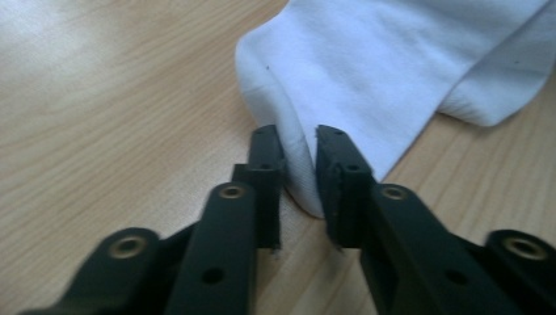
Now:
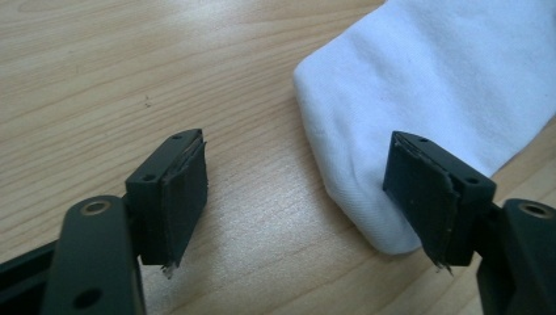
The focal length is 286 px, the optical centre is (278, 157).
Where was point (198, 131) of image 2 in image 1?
on the gripper
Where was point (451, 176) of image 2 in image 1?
on the gripper
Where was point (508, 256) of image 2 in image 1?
on the gripper
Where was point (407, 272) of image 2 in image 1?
moved
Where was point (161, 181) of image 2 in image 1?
on the gripper
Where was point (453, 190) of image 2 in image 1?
on the gripper
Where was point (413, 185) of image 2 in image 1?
on the gripper
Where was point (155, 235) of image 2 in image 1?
on the gripper
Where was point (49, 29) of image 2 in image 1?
out of view
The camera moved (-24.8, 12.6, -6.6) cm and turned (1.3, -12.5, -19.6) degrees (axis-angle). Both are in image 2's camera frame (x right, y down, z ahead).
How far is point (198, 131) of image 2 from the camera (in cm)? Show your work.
Same point in image 1: it moves with the camera, so can't triangulate
Estimated depth: about 8.9 cm
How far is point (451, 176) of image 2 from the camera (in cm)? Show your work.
Same point in image 1: it moves with the camera, so can't triangulate
Estimated depth: about 6.7 cm
